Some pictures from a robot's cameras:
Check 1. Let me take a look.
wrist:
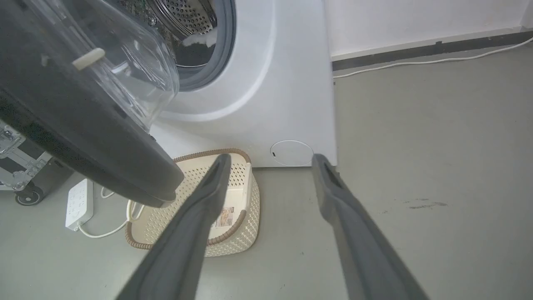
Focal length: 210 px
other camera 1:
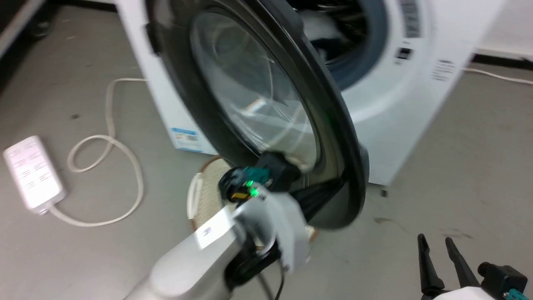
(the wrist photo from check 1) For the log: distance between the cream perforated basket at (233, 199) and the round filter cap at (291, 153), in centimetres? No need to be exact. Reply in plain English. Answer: I get 22 cm.
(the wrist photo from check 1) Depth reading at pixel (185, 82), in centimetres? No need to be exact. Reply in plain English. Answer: About 45 cm from the camera.
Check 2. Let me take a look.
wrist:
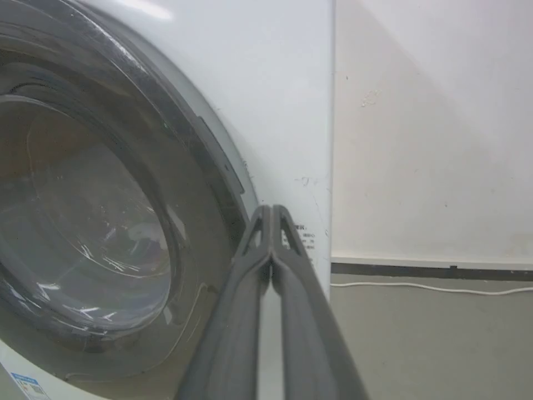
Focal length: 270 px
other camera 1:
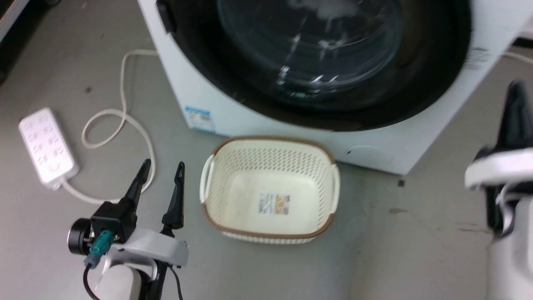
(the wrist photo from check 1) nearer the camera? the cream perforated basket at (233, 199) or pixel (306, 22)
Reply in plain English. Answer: Pixel (306, 22) is closer to the camera.
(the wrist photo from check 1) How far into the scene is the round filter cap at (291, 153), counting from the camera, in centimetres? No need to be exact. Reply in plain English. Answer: I'd say 53 cm.
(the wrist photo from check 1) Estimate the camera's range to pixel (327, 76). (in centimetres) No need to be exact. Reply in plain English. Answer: I'd say 35 cm.
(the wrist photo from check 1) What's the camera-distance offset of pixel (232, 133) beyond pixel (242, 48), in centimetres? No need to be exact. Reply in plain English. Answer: About 15 cm.
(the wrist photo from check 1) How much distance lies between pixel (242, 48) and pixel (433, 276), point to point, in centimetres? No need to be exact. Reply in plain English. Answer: That's roughly 55 cm.
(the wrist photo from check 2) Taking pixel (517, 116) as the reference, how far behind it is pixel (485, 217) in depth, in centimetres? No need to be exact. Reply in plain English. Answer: 11 cm behind.
